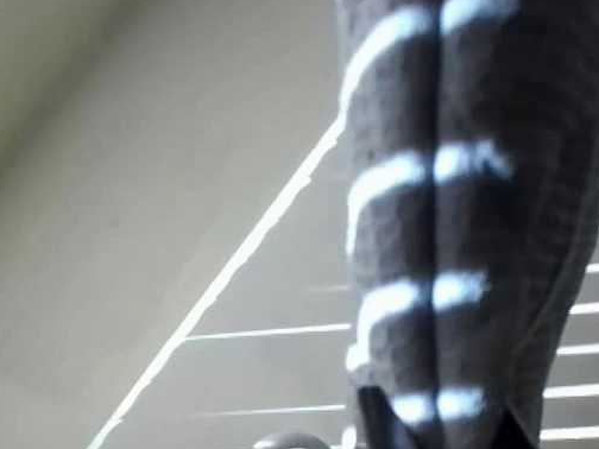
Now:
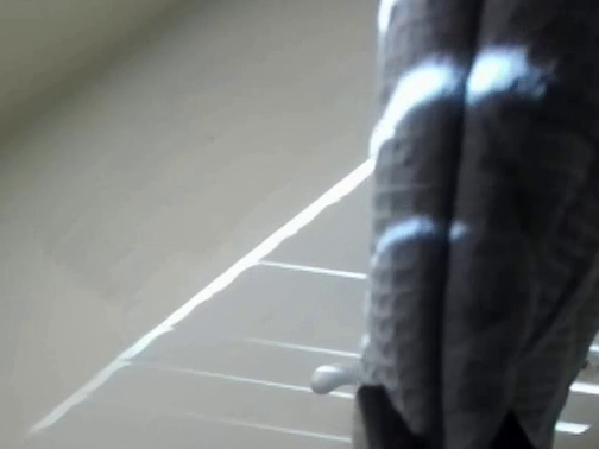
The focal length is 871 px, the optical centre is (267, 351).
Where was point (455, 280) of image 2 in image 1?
moved
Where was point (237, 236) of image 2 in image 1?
[162, 316]
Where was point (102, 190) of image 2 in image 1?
[28, 297]
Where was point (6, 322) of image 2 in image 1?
out of view
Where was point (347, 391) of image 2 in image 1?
[294, 447]
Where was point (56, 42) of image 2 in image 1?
out of view
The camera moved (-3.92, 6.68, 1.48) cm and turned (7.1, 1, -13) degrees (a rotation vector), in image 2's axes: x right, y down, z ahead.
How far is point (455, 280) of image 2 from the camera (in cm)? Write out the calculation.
Same point in image 1: it moved, so can't triangulate
Depth ≈ 13.9 cm
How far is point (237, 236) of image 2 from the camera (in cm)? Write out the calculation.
Same point in image 1: (162, 316)
Lens distortion: small
Without the rotation = (162, 316) rotated by (-7.1, -1, 13) degrees = (145, 399)
Shift in y = 399 - 236 = 163 px
Pixels from centre = 399 - 351 = 48 px
Depth = (focal length · move down - pixels from centre · move ahead) / shift = (871 · 6.68 - 48 · 1.48) / 163 = (5818.28 - 71.04) / 163 = 5747.24 / 163 = 35.3 cm
